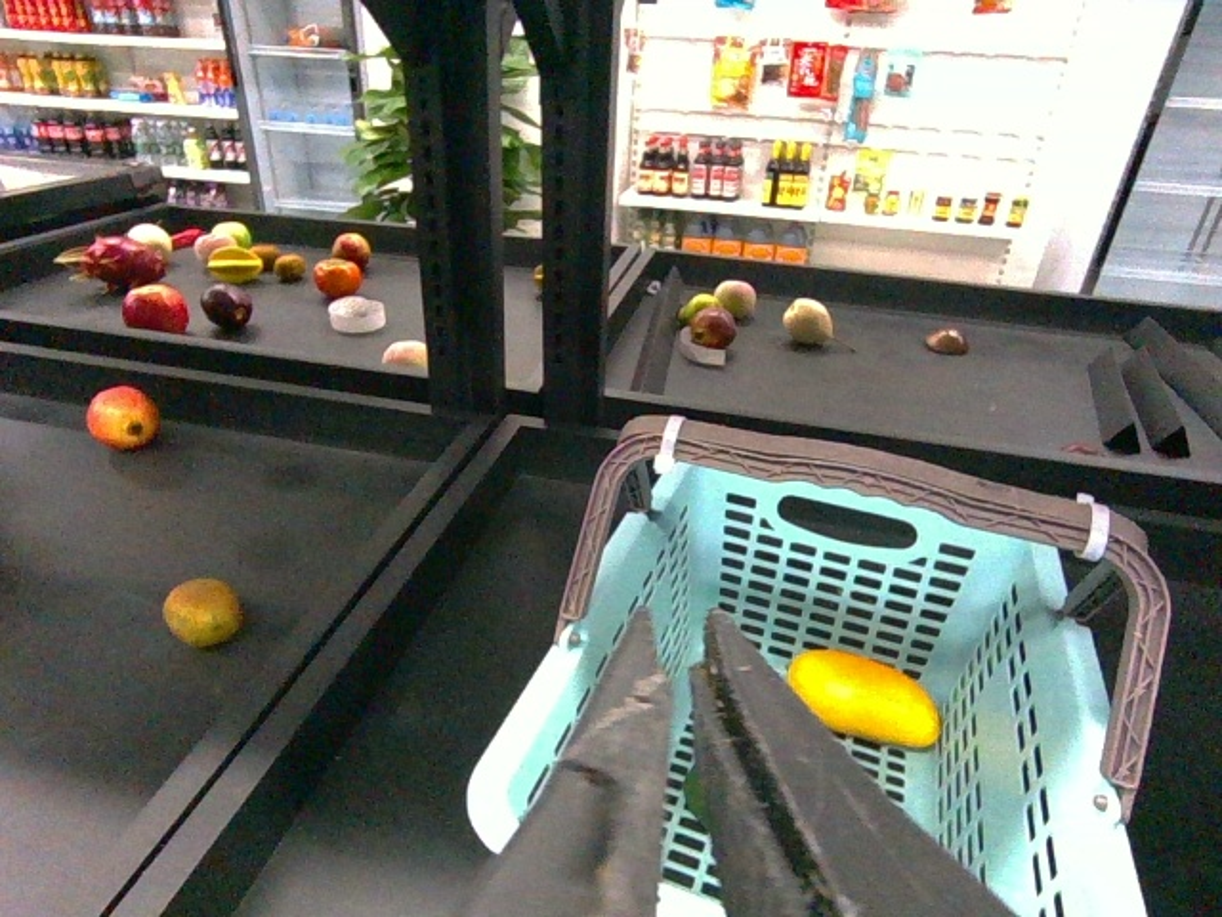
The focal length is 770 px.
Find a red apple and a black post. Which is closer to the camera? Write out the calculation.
Red apple: at (121, 419), depth ≈ 95.6 cm
Black post: at (447, 39), depth ≈ 76.5 cm
Compare the depths: 76.5 < 95.6
Closer to the camera: black post
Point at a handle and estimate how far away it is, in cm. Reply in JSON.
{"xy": [982, 505], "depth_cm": 37.9}
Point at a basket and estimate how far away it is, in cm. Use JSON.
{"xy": [829, 545], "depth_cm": 61.8}
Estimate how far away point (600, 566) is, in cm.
48.4
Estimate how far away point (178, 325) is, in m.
1.29
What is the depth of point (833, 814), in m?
0.07
